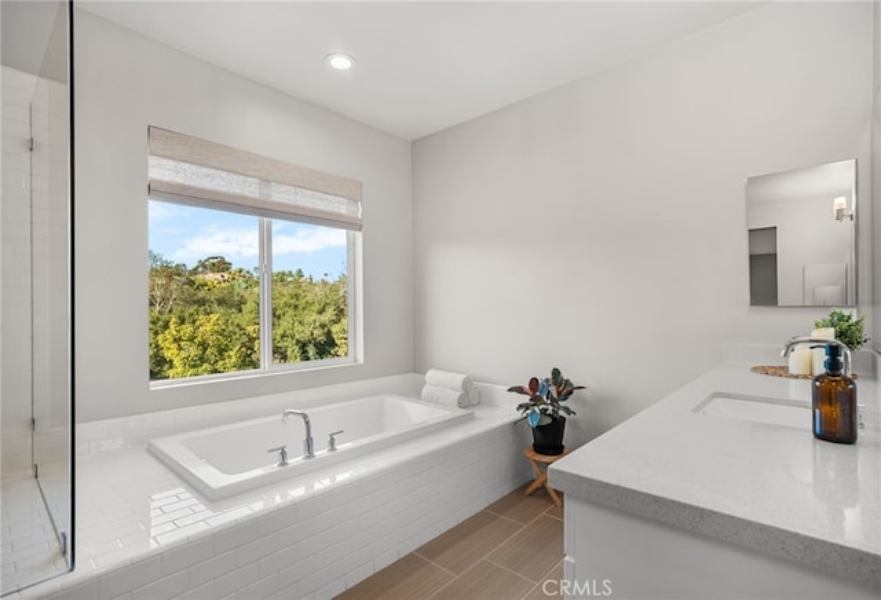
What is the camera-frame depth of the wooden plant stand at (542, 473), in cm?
268.3
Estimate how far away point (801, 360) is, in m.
1.768
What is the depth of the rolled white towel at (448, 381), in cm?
319.5
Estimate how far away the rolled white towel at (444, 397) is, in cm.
316.4
